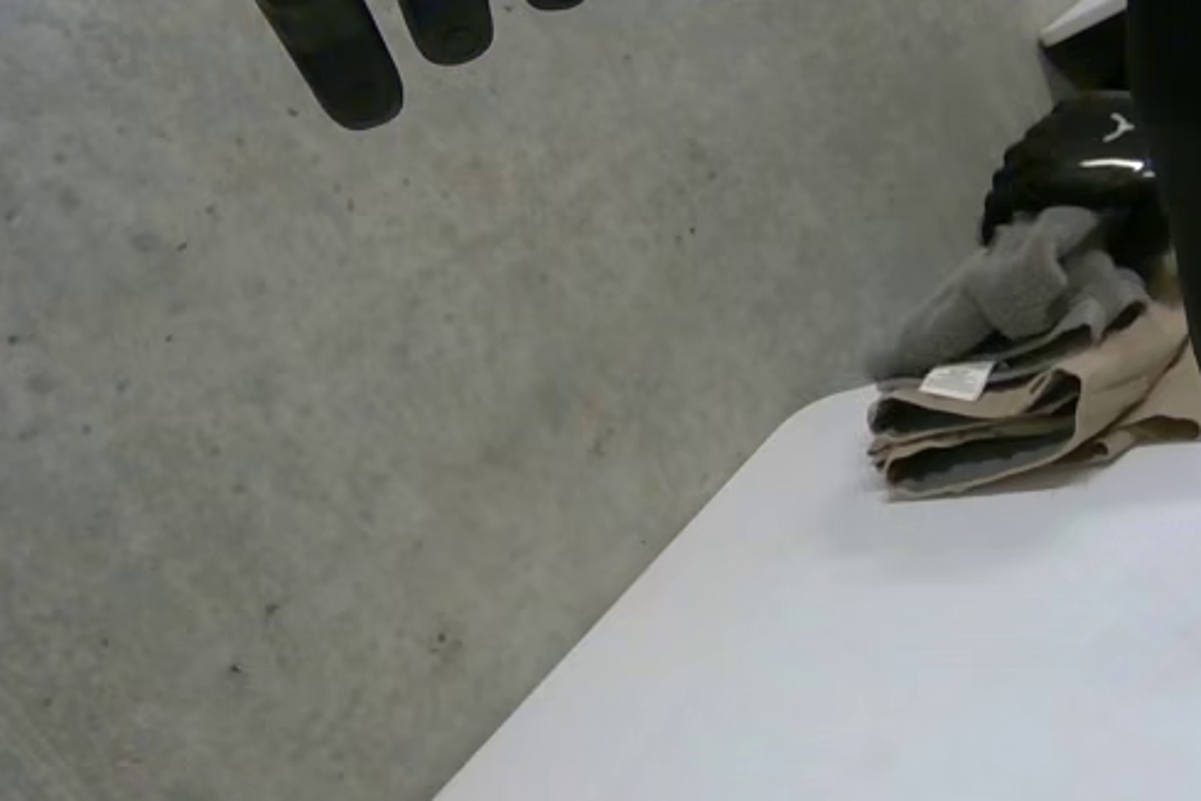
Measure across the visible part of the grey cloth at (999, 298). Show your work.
Physical size ≈ 7.1 cm
Opposite edges: (987, 246), (1013, 354)
Apparent size = √((1013 − 987)² + (354 − 246)²) = 111 px
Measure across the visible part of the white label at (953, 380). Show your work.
Physical size ≈ 4.3 cm
Opposite edges: (924, 380), (988, 380)
Apparent size = 988 − 924 = 64 px
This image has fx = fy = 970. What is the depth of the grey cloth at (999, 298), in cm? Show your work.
Depth = focal length × physical size ÷ apparent size = 970 × 7.1 ÷ 111 = 62.0 cm
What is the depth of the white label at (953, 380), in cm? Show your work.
Depth = focal length × physical size ÷ apparent size = 970 × 4.3 ÷ 64 = 65.2 cm
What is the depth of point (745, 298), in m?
0.982
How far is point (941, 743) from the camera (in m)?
0.426
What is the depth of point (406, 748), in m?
0.640
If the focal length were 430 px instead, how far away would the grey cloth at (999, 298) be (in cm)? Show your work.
Depth = focal length × physical size ÷ apparent size = 430 × 7.1 ÷ 111 = 27.5 cm
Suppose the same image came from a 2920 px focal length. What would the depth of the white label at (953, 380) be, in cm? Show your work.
Depth = focal length × physical size ÷ apparent size = 2920 × 4.3 ÷ 64 = 196.2 cm
